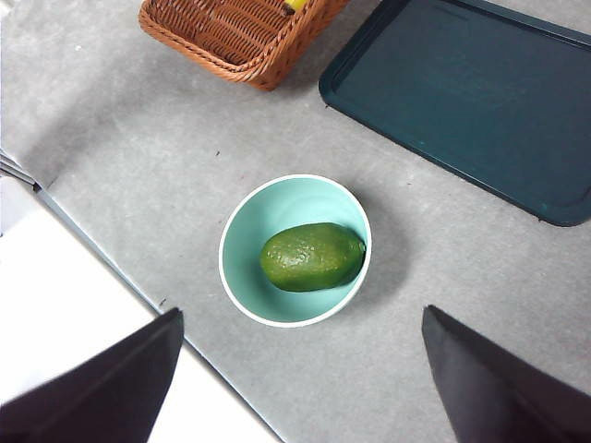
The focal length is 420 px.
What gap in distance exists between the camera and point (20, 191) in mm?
495

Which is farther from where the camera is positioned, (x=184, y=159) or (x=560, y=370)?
(x=184, y=159)

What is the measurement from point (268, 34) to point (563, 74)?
291 millimetres

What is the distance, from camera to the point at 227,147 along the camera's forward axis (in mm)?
432

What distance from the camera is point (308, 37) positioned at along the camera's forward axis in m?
0.428

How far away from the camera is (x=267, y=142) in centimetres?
42.0

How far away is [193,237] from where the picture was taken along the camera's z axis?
15.96 inches

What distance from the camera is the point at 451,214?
0.341 meters

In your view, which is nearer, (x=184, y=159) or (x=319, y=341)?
(x=319, y=341)

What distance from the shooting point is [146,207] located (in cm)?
43.5

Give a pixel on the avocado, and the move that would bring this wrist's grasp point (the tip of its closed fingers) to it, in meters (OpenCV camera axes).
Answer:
(311, 255), offset (0.006, -0.003, 0.188)

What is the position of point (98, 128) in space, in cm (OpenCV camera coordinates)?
(-24.2, -10.9, 49.6)

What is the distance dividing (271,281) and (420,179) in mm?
155

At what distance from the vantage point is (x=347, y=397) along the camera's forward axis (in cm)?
31.6

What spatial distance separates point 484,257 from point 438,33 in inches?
8.83

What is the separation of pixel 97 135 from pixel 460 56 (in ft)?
1.328

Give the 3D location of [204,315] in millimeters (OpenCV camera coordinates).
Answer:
(-88, 85, 374)

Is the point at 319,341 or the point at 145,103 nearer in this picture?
the point at 319,341
